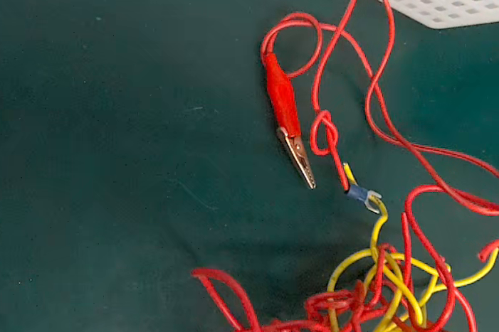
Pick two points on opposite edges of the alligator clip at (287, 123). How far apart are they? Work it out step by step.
True span ≈ 5.9 cm
Edges: (271, 53), (299, 171)
Span in pixels = √((299 - 271)² + (171 - 53)²) = 121 px
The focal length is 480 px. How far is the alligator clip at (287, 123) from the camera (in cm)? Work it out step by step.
Distance = focal length × true span / span in pixels = 480 × 5.9 / 121 = 23.4 cm
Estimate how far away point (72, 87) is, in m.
0.213
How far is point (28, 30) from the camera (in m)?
0.210
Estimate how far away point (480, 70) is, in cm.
32.9
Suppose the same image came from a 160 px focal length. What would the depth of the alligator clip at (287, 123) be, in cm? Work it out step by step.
Distance = focal length × true span / span in pixels = 160 × 5.9 / 121 = 7.8 cm
